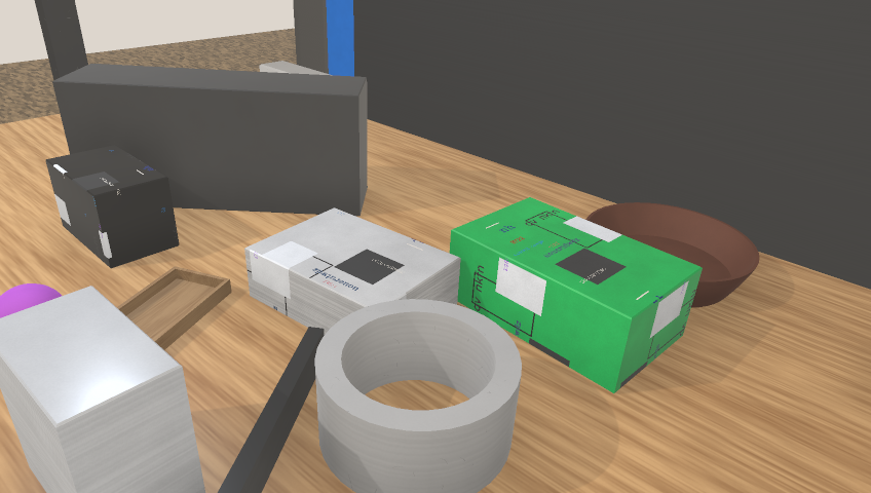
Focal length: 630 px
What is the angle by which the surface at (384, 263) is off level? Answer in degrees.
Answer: 0°.
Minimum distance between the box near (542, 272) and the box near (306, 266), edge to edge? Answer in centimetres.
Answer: 0.3 centimetres.
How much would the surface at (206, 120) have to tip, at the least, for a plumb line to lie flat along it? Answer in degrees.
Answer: 0°.
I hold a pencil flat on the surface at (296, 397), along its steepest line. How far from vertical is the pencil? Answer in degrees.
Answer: 0°.
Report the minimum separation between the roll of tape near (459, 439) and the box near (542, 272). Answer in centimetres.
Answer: 5.2 centimetres.
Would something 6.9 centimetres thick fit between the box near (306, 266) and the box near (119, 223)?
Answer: Yes.
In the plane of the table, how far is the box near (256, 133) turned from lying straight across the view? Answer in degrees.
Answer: 0°.
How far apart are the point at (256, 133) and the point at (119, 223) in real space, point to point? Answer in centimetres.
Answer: 12.8 centimetres.
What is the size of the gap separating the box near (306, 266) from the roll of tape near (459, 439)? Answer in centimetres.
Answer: 0.4 centimetres.
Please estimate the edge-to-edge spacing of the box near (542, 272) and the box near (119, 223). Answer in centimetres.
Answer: 21.5 centimetres.
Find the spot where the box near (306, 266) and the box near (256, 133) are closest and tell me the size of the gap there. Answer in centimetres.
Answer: 6.5 centimetres.
